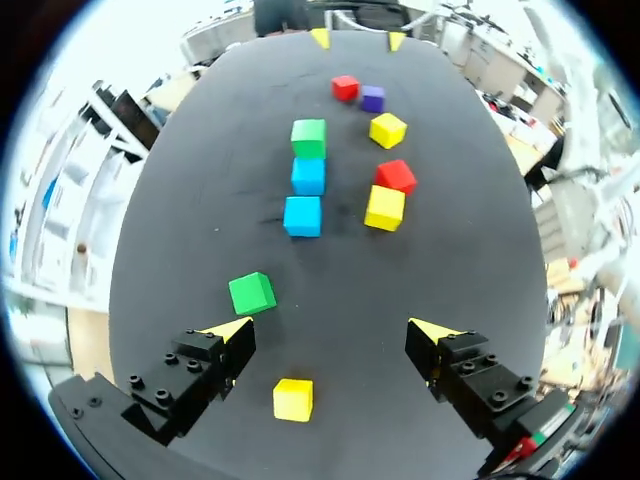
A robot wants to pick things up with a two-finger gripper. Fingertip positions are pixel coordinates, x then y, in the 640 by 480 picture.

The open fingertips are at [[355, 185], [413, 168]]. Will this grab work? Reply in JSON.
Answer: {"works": true}

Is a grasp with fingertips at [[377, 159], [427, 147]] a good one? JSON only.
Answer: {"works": false, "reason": "misses"}

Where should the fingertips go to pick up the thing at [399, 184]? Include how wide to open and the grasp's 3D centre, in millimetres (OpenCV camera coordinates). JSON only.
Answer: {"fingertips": [[365, 189], [409, 205]], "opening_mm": 49, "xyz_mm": [60, -50, 211]}

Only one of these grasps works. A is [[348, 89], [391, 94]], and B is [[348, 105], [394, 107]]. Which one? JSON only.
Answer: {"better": "B", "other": "misses"}

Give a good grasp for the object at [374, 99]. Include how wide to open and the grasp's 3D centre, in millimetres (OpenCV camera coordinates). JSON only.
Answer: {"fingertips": [[353, 102], [388, 105]], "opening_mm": 52, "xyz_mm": [62, -211, 259]}

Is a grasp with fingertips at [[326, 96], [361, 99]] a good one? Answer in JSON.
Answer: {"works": false, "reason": "slips"}

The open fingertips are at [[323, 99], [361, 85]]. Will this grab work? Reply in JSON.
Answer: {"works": true}

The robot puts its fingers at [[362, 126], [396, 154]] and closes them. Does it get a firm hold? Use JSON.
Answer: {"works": true}

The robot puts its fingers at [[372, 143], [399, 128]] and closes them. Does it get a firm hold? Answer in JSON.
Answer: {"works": true}

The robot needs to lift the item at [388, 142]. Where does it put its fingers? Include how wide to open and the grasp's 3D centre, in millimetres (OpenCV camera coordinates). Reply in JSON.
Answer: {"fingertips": [[359, 133], [411, 136]], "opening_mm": 71, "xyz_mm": [73, -142, 238]}

